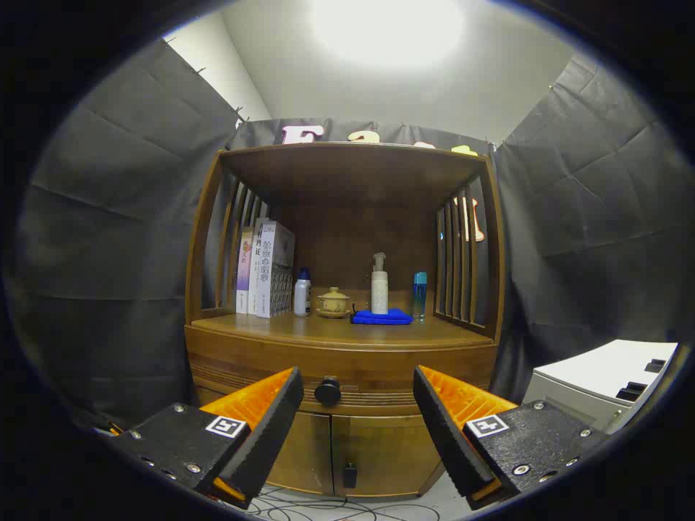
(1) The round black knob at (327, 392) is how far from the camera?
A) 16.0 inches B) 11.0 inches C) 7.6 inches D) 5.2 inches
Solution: B)
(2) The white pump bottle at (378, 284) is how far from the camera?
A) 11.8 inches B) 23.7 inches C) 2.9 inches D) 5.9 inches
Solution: B)
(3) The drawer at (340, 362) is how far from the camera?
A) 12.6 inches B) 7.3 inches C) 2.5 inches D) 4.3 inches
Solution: A)
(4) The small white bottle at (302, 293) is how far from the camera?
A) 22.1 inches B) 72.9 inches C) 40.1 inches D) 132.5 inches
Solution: A)
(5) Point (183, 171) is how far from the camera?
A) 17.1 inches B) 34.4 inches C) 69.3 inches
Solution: B)
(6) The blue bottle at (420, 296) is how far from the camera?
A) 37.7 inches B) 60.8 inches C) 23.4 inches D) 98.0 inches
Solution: C)
